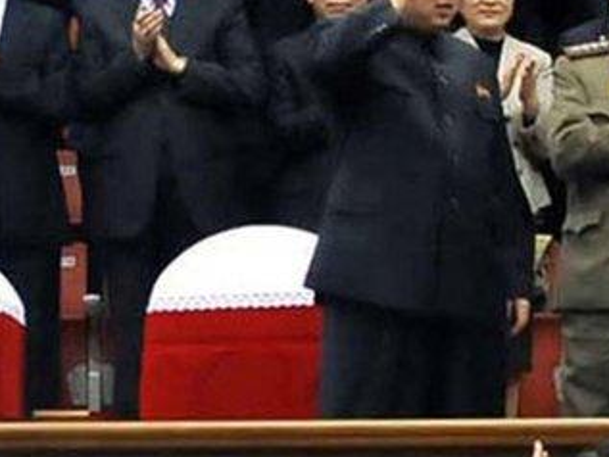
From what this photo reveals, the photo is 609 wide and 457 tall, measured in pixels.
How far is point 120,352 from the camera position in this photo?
1235 cm

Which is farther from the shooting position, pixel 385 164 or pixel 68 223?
pixel 68 223

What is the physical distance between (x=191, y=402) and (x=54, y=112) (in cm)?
183

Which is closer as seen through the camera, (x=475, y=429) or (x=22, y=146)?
(x=475, y=429)

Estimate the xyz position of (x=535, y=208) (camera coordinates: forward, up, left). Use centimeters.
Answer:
(1247, 6, -73)

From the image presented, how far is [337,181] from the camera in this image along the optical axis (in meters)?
10.4

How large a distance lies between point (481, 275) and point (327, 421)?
0.83 meters

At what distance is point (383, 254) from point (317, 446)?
0.90m

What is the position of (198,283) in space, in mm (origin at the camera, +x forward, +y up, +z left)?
(10966, -153, 295)

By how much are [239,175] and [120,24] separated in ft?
2.04

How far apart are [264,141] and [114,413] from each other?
103 centimetres

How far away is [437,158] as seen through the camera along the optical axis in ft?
33.7

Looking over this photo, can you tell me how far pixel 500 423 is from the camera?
946 cm

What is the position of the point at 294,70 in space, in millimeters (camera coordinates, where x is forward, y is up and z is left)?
(12549, 507, 31)

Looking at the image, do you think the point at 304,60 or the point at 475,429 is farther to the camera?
the point at 304,60

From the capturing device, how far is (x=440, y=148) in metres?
10.3

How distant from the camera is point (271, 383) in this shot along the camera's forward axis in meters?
10.9

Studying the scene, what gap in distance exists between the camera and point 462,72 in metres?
10.4

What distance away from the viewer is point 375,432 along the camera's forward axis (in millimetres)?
9423

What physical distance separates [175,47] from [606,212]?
96.5 inches

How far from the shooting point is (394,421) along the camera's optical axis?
9548mm
